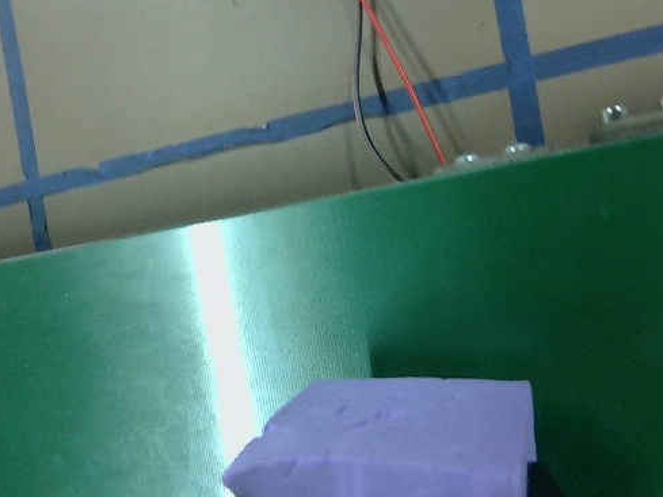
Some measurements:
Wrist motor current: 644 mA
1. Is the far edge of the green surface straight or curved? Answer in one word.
straight
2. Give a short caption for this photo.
Purple object over a shiny green surface
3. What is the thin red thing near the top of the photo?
a wire
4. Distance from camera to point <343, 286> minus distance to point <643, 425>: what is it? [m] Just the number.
0.027
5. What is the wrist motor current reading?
644 mA
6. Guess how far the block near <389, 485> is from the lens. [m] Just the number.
0.133
